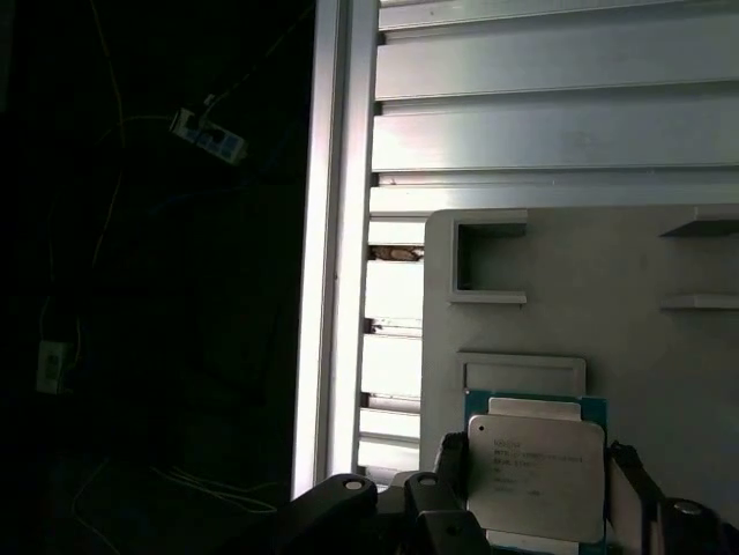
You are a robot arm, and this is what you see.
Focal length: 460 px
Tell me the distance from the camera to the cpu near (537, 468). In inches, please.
Around 6.2 inches.

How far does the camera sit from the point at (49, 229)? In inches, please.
It's 52.5 inches away.

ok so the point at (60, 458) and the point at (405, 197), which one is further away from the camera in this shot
It's the point at (60, 458).

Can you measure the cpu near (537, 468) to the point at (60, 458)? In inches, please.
About 59.6 inches apart.

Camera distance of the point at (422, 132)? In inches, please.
Its depth is about 9.6 inches.

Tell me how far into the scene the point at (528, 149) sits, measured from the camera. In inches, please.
Roughly 9.0 inches from the viewpoint.

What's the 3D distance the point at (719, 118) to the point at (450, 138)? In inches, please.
Close to 4.8 inches.

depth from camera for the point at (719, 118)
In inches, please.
It's roughly 8.2 inches from the lens.

